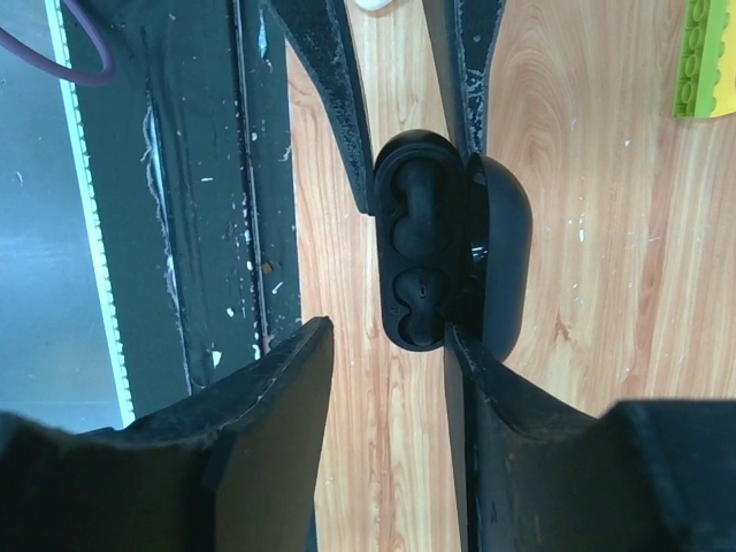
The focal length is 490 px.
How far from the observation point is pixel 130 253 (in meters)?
0.399

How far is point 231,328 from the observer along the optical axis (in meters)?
0.409

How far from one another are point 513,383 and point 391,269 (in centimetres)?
5.1

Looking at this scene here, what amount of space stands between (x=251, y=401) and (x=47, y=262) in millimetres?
403

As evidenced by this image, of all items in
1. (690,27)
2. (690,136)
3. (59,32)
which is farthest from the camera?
(59,32)

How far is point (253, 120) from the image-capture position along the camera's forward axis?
0.362 metres

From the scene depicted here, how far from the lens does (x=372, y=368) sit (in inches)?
15.78

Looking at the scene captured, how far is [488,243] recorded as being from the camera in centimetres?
11.0

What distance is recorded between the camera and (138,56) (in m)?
0.354

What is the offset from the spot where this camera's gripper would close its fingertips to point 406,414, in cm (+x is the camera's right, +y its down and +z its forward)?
(2.7, 9.8, 25.9)

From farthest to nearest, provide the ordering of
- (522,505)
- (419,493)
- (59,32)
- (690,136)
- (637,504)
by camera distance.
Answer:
(419,493), (59,32), (690,136), (522,505), (637,504)

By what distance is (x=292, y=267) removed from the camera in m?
0.392

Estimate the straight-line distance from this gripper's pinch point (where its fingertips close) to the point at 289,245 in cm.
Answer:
24.9

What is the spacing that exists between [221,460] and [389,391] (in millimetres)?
349

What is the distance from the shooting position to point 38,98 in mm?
376

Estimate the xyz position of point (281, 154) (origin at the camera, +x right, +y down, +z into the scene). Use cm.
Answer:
(-6.3, -8.9, 36.7)

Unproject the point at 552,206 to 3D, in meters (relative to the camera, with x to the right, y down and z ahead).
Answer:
(0.133, -0.050, 0.345)

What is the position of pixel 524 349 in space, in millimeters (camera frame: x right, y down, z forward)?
(123, 57, 378)

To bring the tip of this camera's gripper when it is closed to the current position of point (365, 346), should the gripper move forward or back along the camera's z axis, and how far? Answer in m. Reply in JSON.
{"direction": "forward", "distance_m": 0.247}

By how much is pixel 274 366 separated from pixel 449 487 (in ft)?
1.201

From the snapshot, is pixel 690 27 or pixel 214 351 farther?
pixel 214 351

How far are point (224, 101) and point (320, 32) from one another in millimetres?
288

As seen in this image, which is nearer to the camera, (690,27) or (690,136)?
(690,27)

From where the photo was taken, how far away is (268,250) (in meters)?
0.389

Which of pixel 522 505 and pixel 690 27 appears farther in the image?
pixel 690 27

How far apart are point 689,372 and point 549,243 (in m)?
0.154

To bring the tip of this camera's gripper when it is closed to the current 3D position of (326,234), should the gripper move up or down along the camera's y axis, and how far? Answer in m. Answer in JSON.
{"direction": "up", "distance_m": 0.049}
